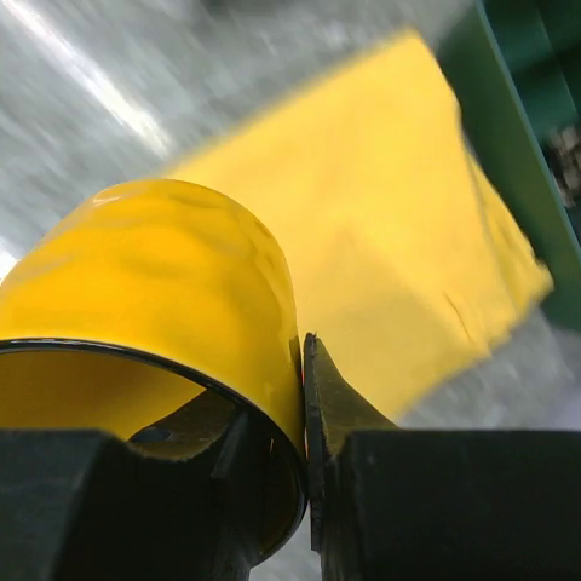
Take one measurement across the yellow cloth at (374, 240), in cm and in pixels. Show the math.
Actual span ≈ 24.8 cm
Endpoints: (290, 100), (454, 373)
Span in the image = √((454 - 290)² + (373 - 100)²) = 318 px
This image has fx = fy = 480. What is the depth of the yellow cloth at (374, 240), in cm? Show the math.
Depth = focal length × actual span / span in the image = 480 × 24.8 / 318 = 37.4 cm
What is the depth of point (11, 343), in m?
0.080
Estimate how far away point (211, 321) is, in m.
0.096
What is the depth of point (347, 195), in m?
0.364
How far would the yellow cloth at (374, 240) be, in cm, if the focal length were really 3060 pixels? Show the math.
Depth = focal length × actual span / span in the image = 3060 × 24.8 / 318 = 238.6 cm
